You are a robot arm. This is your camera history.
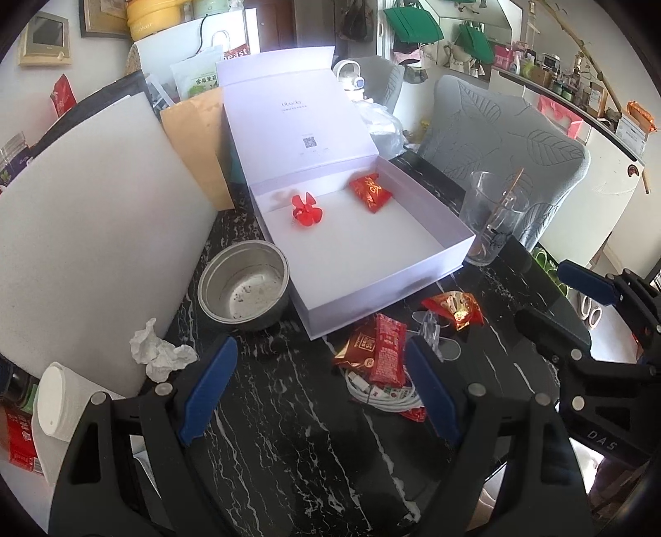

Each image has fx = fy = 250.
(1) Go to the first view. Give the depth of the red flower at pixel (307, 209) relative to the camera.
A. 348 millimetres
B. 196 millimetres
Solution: A. 348 millimetres
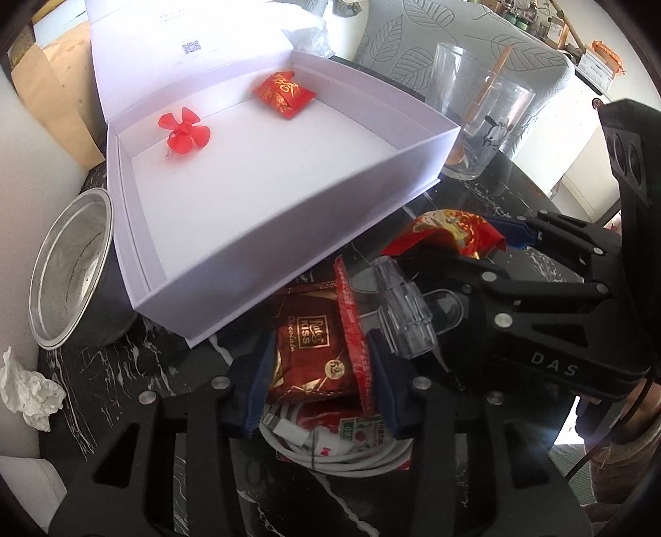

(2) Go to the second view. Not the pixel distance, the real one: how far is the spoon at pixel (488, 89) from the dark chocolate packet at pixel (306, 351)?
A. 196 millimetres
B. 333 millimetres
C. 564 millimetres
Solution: A. 196 millimetres
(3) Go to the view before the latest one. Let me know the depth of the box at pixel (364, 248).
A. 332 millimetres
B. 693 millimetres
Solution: A. 332 millimetres
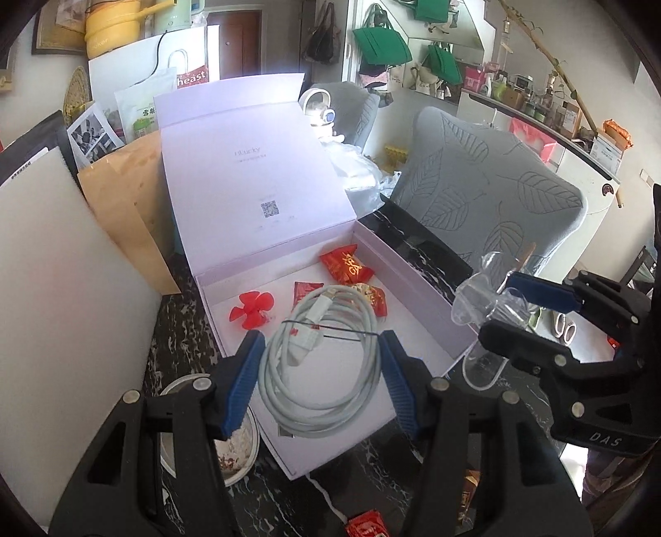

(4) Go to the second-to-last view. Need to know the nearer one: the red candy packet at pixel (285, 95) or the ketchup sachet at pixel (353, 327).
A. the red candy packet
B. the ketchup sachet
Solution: B. the ketchup sachet
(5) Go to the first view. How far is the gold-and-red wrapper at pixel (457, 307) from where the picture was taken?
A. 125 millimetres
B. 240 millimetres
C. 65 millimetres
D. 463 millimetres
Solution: B. 240 millimetres
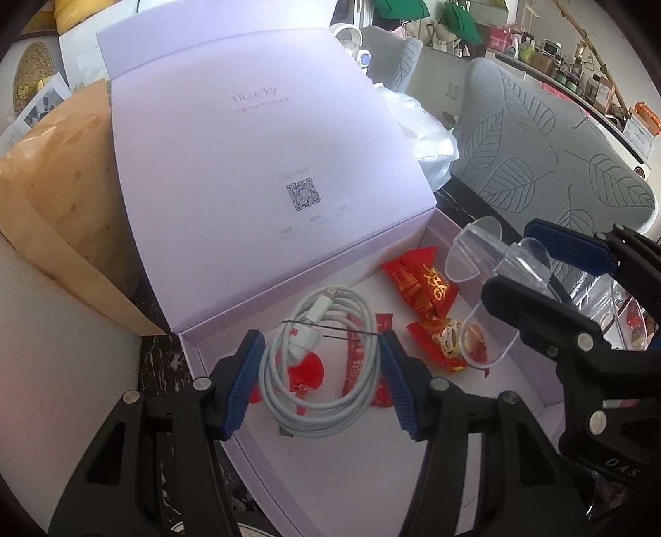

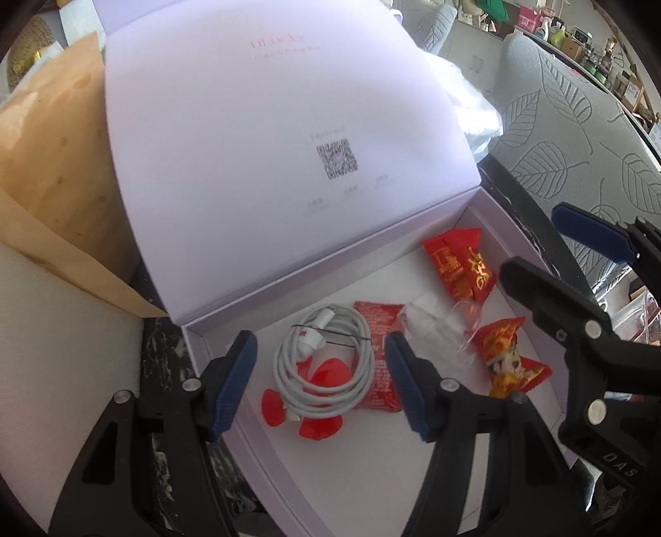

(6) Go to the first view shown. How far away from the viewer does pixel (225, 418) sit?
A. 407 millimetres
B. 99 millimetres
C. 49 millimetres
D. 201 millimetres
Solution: D. 201 millimetres
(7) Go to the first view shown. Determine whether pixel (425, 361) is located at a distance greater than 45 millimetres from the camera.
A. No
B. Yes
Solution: B. Yes
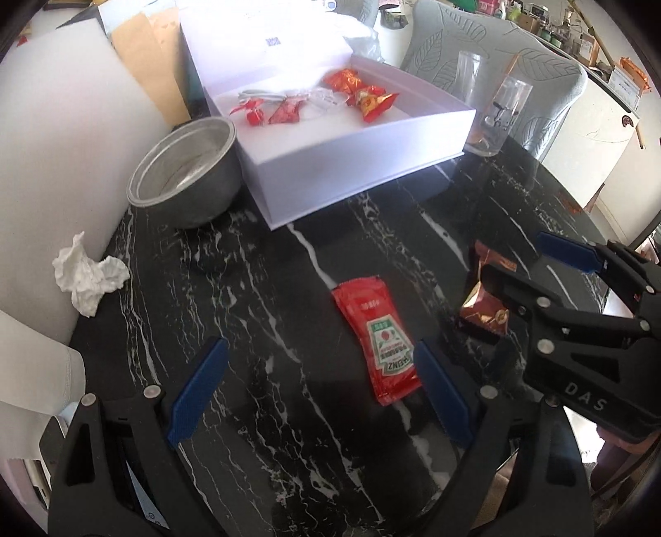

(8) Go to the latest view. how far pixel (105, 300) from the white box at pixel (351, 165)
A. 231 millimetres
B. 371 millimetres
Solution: A. 231 millimetres
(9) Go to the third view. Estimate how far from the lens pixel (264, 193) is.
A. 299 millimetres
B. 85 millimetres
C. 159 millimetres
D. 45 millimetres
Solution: A. 299 millimetres
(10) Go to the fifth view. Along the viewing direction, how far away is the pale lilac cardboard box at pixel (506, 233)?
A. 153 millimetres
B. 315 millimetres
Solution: A. 153 millimetres
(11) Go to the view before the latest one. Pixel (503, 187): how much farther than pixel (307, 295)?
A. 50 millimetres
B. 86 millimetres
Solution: B. 86 millimetres
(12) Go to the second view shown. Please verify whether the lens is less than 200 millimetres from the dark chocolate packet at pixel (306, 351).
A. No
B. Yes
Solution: B. Yes
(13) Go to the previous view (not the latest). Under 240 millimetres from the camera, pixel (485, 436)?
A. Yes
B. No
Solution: A. Yes
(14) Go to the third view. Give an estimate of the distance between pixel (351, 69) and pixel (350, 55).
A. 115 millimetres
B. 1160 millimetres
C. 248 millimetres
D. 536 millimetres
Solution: A. 115 millimetres
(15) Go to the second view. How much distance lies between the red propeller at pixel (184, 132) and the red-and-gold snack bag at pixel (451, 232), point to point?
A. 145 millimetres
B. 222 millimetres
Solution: B. 222 millimetres
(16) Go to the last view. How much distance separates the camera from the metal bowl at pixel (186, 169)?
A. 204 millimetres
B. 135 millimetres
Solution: A. 204 millimetres
